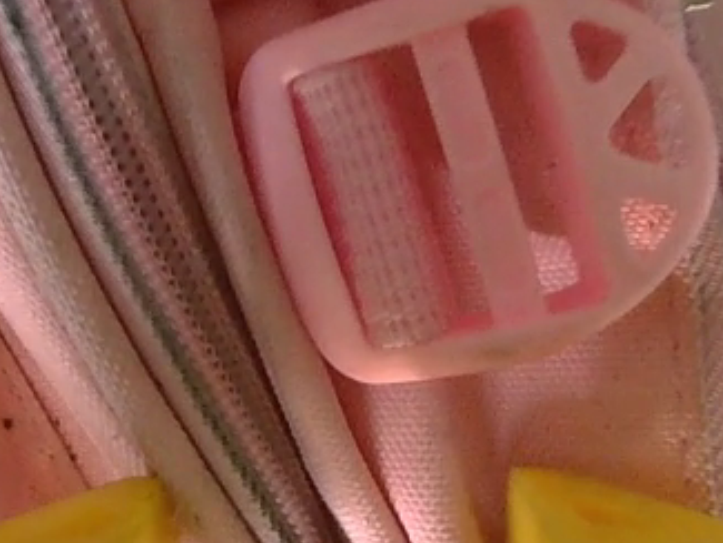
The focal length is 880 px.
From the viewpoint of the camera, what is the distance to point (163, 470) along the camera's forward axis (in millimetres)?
90

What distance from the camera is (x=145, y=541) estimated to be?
81 mm

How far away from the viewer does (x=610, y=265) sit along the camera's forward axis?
0.268 ft

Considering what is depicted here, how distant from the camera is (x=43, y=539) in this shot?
0.08m
